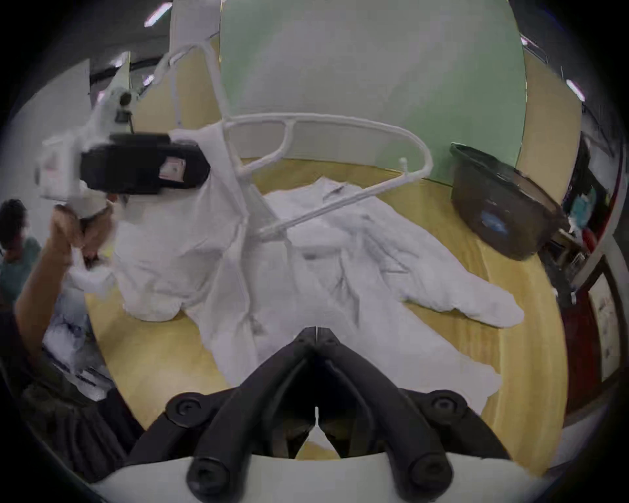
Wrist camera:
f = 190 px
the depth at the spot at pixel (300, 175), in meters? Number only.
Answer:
0.525
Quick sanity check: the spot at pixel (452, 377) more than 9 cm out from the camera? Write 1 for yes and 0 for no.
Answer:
1
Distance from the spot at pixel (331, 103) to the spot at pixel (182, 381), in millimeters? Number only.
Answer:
729
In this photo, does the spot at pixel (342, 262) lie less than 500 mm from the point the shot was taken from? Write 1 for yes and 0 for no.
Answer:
1
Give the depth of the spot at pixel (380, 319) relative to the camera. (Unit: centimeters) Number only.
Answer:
19.0
